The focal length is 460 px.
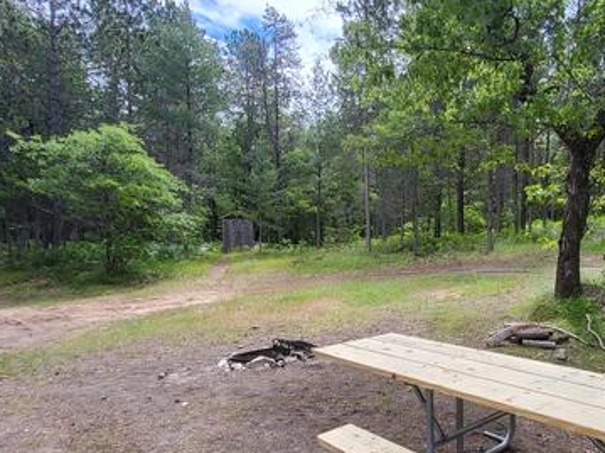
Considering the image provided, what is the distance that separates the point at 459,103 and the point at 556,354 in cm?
364

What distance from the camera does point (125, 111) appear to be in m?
25.9

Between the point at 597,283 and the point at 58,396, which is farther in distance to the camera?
the point at 597,283

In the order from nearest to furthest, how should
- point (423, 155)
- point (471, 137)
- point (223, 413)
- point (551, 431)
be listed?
point (551, 431) → point (223, 413) → point (471, 137) → point (423, 155)

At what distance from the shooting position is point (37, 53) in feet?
70.8

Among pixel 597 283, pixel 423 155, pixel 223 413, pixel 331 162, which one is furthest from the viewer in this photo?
pixel 331 162

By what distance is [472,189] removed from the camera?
2073cm

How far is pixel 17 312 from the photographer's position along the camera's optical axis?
36.8ft

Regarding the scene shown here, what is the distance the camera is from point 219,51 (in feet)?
94.7

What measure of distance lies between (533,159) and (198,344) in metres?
16.6

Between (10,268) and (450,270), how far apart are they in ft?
51.2

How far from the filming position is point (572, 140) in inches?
220

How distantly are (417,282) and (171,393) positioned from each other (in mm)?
7241

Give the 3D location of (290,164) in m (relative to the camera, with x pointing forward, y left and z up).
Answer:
(24.96, 0.23, 2.98)

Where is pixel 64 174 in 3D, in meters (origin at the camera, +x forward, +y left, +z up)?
(14.31, 6.09, 1.21)

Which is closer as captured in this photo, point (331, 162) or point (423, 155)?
point (423, 155)

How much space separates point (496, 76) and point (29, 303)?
11778mm

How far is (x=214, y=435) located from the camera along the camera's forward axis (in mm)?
3692

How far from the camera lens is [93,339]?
25.2 ft

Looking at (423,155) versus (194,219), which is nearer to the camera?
(423,155)

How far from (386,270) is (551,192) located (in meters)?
8.27

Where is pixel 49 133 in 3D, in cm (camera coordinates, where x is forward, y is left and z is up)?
(2176, 969, 341)

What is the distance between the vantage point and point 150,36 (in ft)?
84.1
